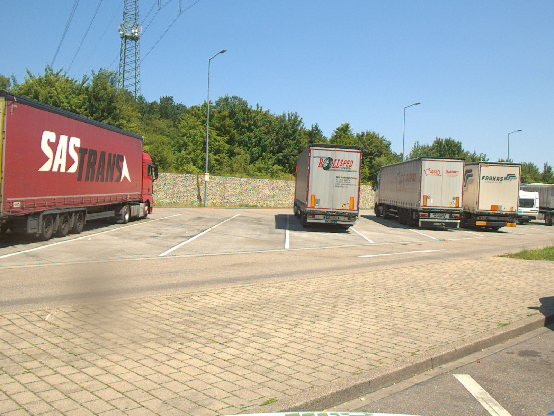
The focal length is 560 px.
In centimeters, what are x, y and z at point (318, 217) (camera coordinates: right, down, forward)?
(198, 43, 2688)

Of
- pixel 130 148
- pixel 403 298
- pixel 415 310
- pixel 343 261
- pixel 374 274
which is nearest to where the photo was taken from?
pixel 415 310

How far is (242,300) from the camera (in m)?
7.81

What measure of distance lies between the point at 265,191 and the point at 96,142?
3286 cm

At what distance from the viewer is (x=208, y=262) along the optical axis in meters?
14.2

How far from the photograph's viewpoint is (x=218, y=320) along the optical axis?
664cm

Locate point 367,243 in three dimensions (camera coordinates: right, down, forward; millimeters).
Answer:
(3613, 1327, 22100)

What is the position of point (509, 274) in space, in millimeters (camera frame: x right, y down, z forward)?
(4810, 1305, 11412)

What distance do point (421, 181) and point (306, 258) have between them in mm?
18303

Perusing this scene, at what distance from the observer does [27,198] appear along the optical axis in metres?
16.2

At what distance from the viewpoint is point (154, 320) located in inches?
257

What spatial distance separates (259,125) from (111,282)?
4887 centimetres

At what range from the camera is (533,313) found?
7.45 m

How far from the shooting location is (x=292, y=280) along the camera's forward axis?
31.8 ft

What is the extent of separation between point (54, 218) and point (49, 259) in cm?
488

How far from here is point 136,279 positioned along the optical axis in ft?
35.1

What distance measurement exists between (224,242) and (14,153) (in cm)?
730

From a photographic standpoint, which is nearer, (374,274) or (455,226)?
(374,274)

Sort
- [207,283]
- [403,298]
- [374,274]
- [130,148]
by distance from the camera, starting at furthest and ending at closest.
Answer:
[130,148], [374,274], [207,283], [403,298]

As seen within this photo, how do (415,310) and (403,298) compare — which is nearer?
(415,310)

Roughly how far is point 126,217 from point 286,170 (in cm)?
3394

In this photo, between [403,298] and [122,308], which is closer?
[122,308]

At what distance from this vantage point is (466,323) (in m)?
6.79
